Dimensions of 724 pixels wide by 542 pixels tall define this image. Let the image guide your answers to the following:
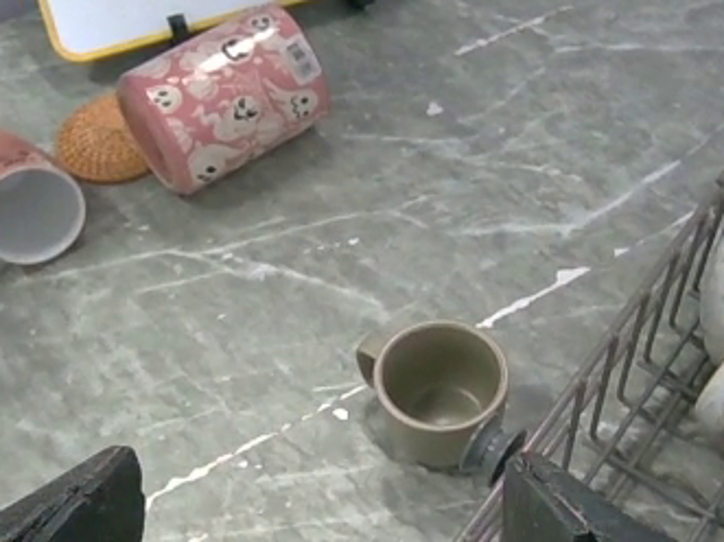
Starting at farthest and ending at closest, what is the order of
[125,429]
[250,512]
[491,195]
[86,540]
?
[491,195] → [125,429] → [250,512] → [86,540]

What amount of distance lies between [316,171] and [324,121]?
52 millimetres

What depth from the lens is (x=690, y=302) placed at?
0.500 metres

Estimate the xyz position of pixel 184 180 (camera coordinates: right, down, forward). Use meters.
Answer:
(-0.115, -0.058, 0.564)

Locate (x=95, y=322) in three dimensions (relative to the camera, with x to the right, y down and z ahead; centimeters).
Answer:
(-16.7, 3.2, 53.5)

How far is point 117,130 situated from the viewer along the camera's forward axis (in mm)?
645

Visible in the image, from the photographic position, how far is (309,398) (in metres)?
0.483

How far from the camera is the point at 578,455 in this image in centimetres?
44.4

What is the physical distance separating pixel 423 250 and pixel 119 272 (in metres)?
0.198

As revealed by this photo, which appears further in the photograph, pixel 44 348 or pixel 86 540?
pixel 44 348

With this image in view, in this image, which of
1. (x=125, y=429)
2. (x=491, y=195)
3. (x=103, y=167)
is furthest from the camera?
(x=103, y=167)

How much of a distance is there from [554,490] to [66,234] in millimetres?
504

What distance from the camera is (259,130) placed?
0.569m

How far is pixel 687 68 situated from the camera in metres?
0.634

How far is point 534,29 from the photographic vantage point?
68.2 cm

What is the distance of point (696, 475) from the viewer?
16.86 inches

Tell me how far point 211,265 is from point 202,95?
10.6cm

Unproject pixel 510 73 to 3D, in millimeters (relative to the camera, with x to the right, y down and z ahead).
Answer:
(109, -144, 651)

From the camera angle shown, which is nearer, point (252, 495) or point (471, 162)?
point (252, 495)

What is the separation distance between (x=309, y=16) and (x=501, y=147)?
22.3cm

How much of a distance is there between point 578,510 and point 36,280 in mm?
517

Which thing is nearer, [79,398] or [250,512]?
[250,512]

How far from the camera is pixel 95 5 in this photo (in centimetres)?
67.9
